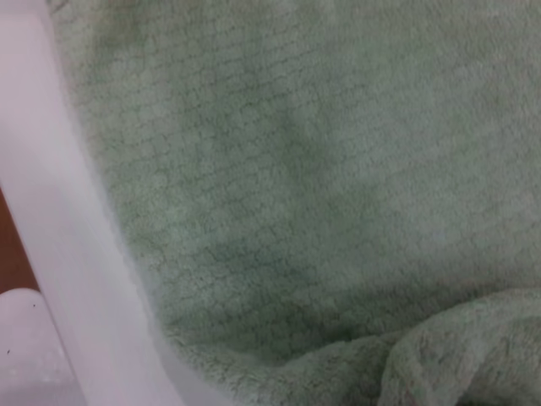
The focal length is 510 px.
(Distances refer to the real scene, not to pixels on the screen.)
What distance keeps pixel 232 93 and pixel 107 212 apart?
88mm

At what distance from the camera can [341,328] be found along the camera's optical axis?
0.247 meters

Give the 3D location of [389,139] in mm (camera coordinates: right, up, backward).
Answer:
(61, 35, -279)

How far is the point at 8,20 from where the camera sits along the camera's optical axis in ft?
0.850

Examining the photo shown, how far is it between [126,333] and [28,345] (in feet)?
0.133

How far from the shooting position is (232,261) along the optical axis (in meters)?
0.246

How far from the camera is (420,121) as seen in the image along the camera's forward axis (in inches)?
11.24

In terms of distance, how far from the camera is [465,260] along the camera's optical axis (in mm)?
267

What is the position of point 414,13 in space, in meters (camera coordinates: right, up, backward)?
(0.081, 0.112, -0.303)

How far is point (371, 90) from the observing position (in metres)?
0.285

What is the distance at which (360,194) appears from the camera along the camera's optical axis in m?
0.267

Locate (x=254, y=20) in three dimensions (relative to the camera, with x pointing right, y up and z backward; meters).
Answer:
(-0.012, 0.101, -0.283)

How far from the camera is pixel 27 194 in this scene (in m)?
0.240

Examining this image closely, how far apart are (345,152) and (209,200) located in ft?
0.253

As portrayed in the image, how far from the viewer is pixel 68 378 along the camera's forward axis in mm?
222

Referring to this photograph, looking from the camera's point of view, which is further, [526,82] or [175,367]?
[526,82]

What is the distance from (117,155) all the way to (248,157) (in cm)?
6.4

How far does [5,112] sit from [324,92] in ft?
0.524

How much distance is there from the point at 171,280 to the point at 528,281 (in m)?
0.183
